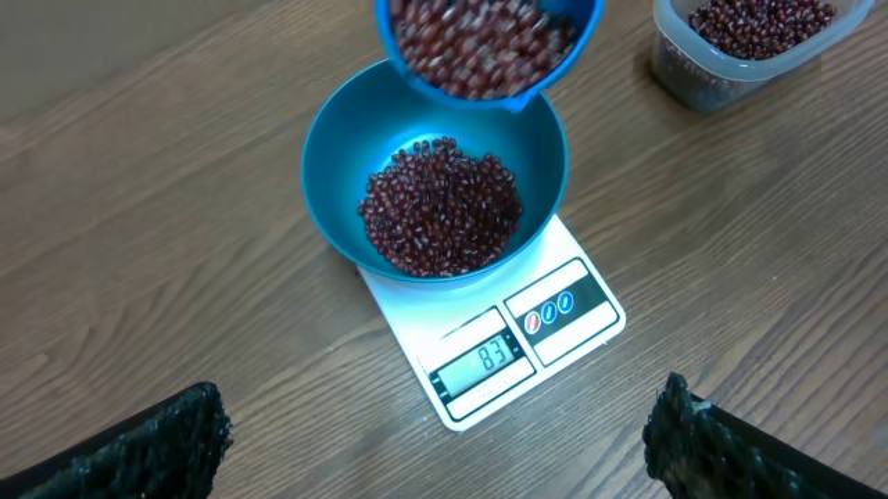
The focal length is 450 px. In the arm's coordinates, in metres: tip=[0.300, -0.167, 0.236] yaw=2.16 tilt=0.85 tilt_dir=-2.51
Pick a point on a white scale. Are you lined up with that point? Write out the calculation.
White scale: pixel (494, 330)
Going straight down, the gripper lands at: (460, 427)
Gap right in the picture ~ 0.024 m
Gap up in the picture ~ 0.066 m
Picture right, in the arm's axes = (cos(yaw), sin(yaw)) = (cos(2.16), sin(2.16)) = (-0.556, 0.831)
Picture up, in the arm's axes = (-sin(yaw), cos(yaw)) = (-0.831, -0.556)
Move = gap right * picture right + gap up * picture up = 0.024 * (-0.556, 0.831) + 0.066 * (-0.831, -0.556) = (-0.068, -0.017) m
Target = tip + move = (0.300, -0.167) + (-0.068, -0.017) = (0.232, -0.184) m
Length of the move = sqrt((-0.068)**2 + (-0.017)**2) = 0.070 m
Lined up (within 0.02 m)? 0.070 >= 0.02, so no
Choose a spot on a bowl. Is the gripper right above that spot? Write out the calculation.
Bowl: pixel (378, 117)
Going straight down, the gripper lands at: (460, 427)
Gap right in the picture ~ -0.058 m
Gap up in the picture ~ 0.210 m
Picture right, in the arm's axes = (cos(yaw), sin(yaw)) = (cos(2.16), sin(2.16)) = (-0.556, 0.831)
Picture up, in the arm's axes = (-sin(yaw), cos(yaw)) = (-0.831, -0.556)
Move = gap right * picture right + gap up * picture up = -0.058 * (-0.556, 0.831) + 0.210 * (-0.831, -0.556) = (-0.142, -0.165) m
Target = tip + move = (0.300, -0.167) + (-0.142, -0.165) = (0.158, -0.332) m
Length of the move = sqrt((-0.142)**2 + (-0.165)**2) = 0.218 m
Lined up (within 0.02 m)? 0.218 >= 0.02, so no
